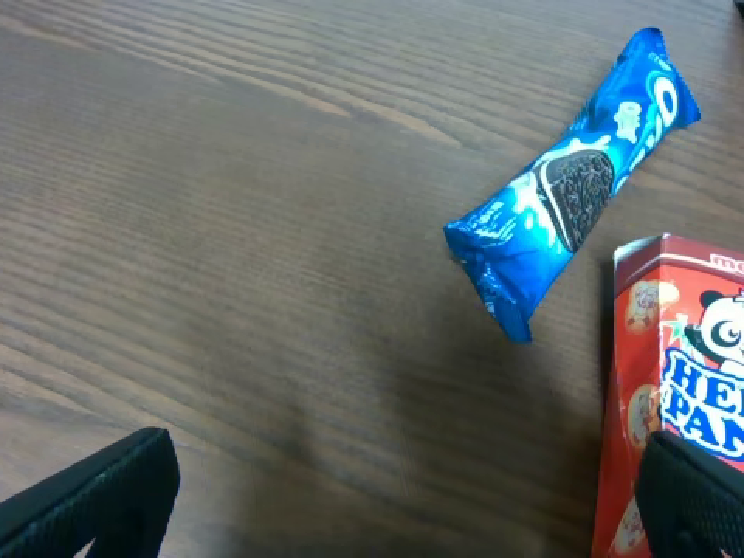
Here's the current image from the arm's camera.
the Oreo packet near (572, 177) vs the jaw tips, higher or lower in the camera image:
higher
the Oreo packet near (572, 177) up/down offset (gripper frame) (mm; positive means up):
21
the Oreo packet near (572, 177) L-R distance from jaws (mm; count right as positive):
67
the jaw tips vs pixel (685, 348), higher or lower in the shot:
lower
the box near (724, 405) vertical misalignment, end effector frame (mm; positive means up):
-29
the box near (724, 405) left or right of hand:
right
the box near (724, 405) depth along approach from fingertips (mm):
49
